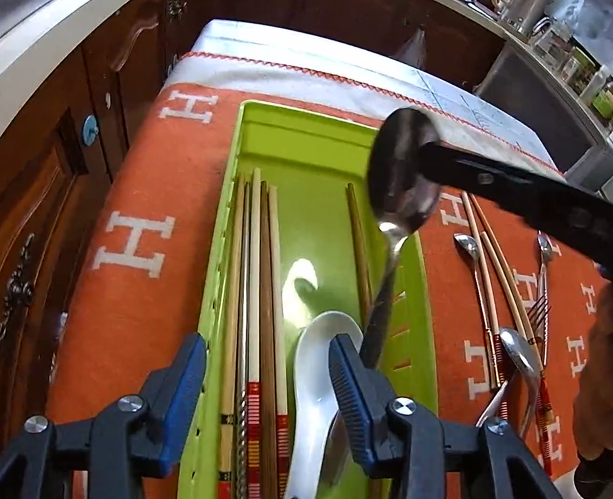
> Who is nearer to the camera, the spot at pixel (x=454, y=232) or the single brown chopstick at (x=358, y=240)?
single brown chopstick at (x=358, y=240)
> Who is nearer to the camera, the fork at (x=539, y=315) or the white ceramic spoon at (x=318, y=379)?
white ceramic spoon
> Who is nearer to the camera, the tray at (x=308, y=148) or the spot at pixel (x=152, y=54)?
tray at (x=308, y=148)
> Who is nearer to the camera, the spot at pixel (x=286, y=317) or the orange cloth at (x=157, y=164)?
spot at pixel (x=286, y=317)
> Who is nearer to the camera, the spot at pixel (x=245, y=204) or the spot at pixel (x=473, y=229)?
spot at pixel (x=245, y=204)
